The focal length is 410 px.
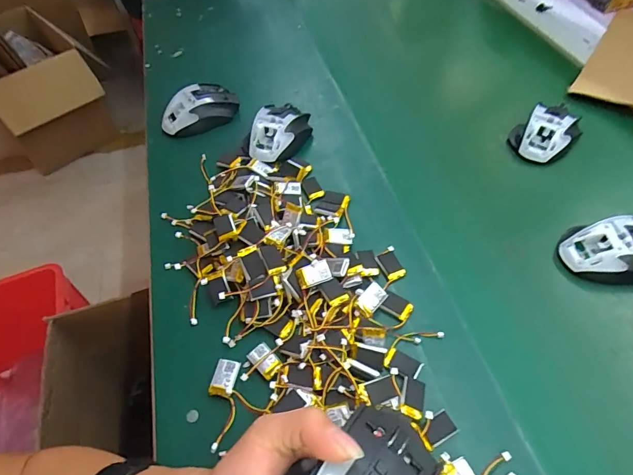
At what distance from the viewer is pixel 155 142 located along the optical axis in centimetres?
60.8

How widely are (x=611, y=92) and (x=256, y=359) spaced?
63.8 cm

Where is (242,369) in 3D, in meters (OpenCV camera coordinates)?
(-0.069, 0.122, 0.378)

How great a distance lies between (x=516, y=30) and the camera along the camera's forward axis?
2.988 feet

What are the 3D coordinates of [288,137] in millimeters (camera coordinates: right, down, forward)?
(-37, -132, 543)

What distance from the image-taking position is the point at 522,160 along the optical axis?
0.560 meters

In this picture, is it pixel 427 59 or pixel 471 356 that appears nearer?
pixel 471 356

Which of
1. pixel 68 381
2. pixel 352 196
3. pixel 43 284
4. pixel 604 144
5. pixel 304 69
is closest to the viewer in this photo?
pixel 352 196

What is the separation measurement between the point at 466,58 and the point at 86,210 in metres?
1.428

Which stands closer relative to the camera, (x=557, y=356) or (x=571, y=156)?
(x=557, y=356)

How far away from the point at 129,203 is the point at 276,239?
1.325m

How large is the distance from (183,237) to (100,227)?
1258 mm

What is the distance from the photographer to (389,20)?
120.7cm

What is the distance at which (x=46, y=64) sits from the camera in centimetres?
167.2

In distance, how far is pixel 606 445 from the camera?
0.357 m

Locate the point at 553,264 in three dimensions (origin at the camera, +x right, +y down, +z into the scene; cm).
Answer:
(25.6, 3.0, 44.5)

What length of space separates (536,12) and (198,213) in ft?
2.510

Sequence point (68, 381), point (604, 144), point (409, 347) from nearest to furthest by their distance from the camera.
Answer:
point (409, 347), point (604, 144), point (68, 381)

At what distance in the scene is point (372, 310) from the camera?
40.3cm

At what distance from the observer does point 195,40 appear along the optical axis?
940 mm

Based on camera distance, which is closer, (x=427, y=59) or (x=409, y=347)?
(x=409, y=347)

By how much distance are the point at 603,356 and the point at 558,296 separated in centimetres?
6.6

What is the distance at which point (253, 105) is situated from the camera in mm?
629
